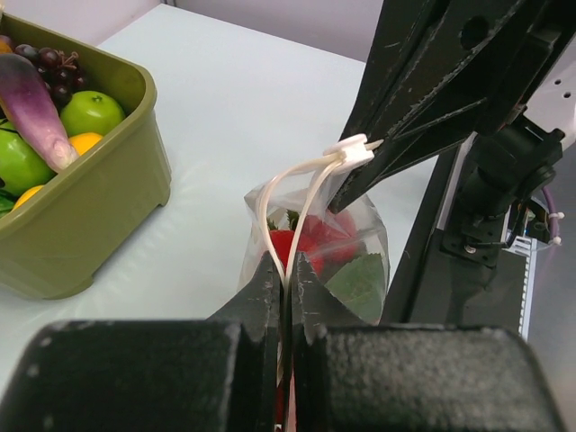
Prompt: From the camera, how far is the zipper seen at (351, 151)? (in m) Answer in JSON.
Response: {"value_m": 0.118}

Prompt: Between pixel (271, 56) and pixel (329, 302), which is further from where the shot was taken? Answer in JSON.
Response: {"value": "pixel (271, 56)"}

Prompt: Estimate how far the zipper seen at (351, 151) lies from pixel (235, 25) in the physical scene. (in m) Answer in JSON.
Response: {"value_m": 0.782}

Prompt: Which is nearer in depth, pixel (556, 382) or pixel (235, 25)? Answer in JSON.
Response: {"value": "pixel (556, 382)"}

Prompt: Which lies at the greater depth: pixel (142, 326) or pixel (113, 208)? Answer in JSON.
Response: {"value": "pixel (113, 208)"}

